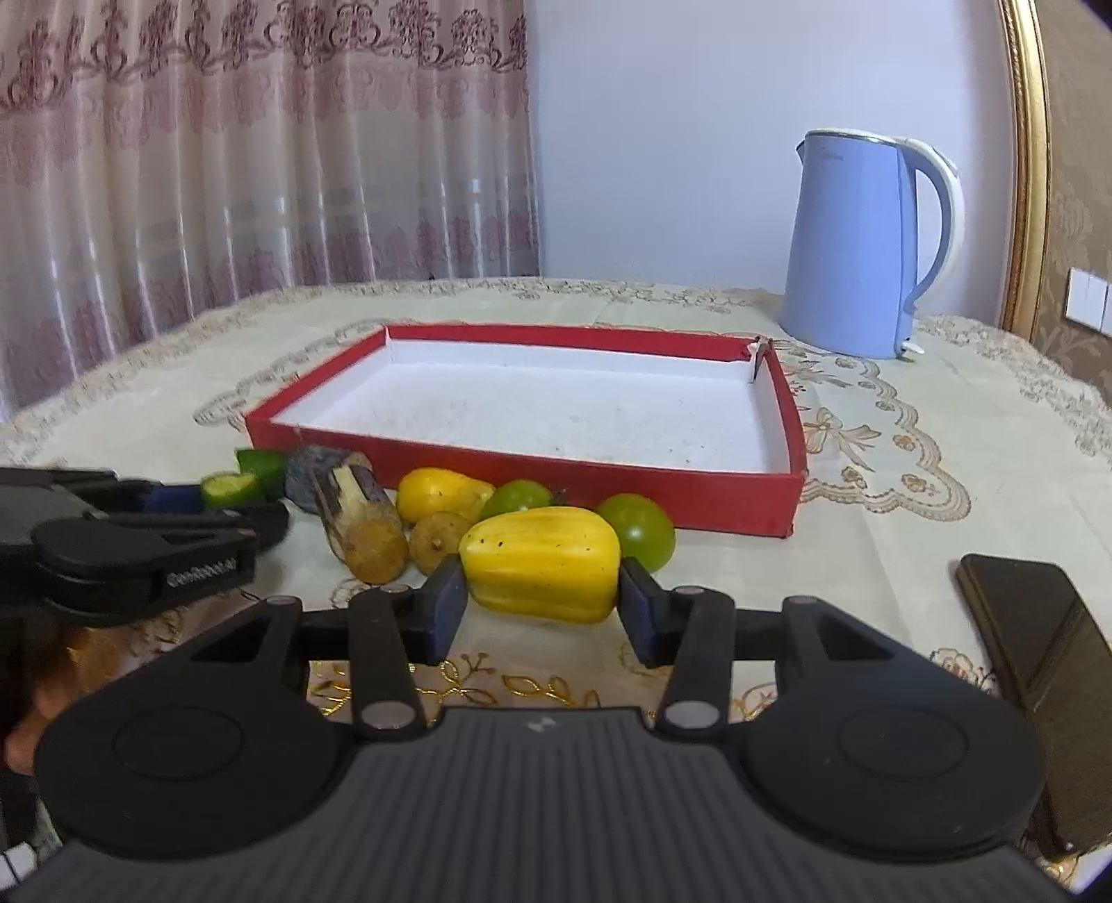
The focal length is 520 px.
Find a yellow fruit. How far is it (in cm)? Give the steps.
Position in the image: (542, 559)
Edge pixels: (458, 553), (619, 570)
Span in pixels = sqrt((619 - 458)^2 + (570 - 553)^2) = 162 px
Actual span ≈ 4.2 cm
Depth = focal length * actual span / span in pixels = 520 * 4.2 / 162 = 13.5 cm
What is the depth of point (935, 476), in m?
0.257
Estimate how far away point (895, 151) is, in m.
0.352
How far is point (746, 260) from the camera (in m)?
1.119
